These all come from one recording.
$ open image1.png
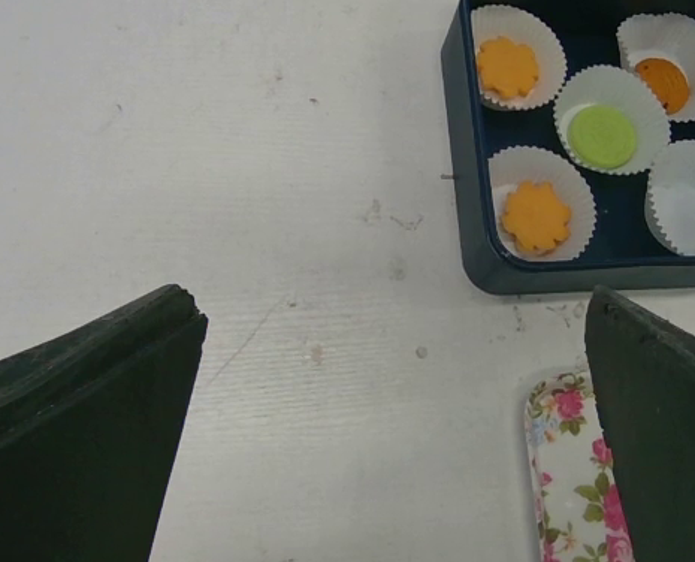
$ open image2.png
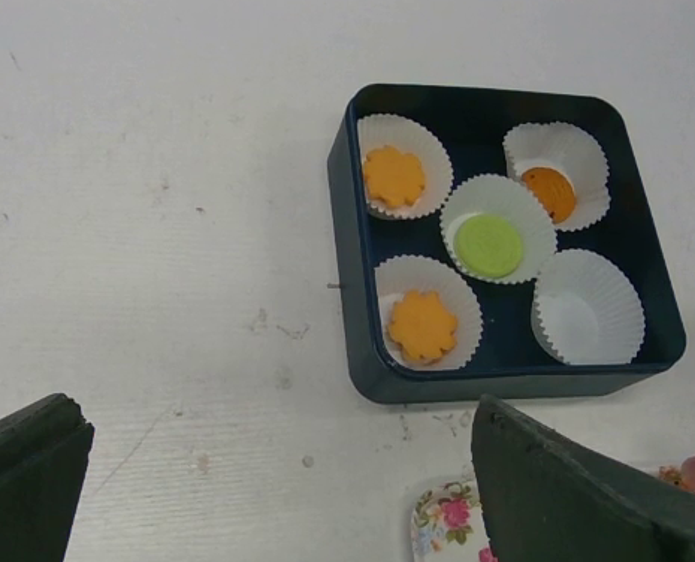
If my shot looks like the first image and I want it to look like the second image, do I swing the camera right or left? Right
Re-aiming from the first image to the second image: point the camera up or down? Up
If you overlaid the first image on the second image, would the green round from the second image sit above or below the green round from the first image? Below
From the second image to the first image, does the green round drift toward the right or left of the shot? Right
